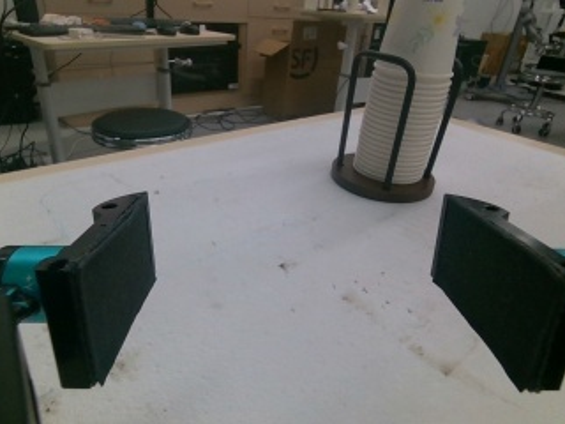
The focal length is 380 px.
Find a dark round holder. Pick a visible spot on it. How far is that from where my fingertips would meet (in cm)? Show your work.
Where the fingertips would meet: at (294, 233), depth ≈ 11.2 cm
Dark round holder: at (385, 191), depth ≈ 36.4 cm
Forward = object depth - fingertip depth = 36.4 - 11.2 = 25.2 cm
Right of the fingertips ≈ 11.1 cm
Down from the fingertips ≈ -2.5 cm
Total distance = √(forward² + right² + down²) = √(25.2² + 11.1² + (-2.5)²) = 27.6 cm
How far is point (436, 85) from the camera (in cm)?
33.2
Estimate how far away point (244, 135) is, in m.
0.53
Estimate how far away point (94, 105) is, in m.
1.85
